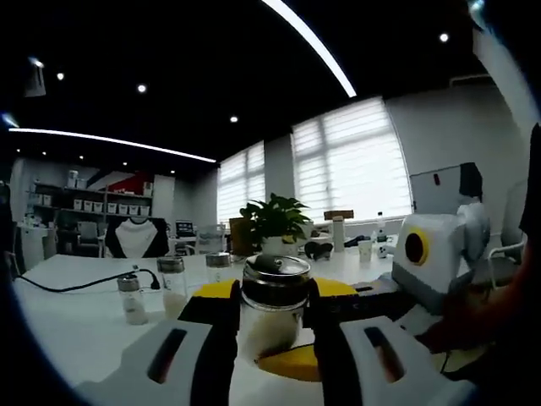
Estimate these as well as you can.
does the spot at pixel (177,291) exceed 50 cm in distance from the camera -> nope
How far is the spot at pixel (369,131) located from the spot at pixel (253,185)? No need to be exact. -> 236 cm
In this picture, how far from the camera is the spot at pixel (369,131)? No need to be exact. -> 210 cm
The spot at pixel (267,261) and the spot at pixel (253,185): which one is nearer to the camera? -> the spot at pixel (267,261)
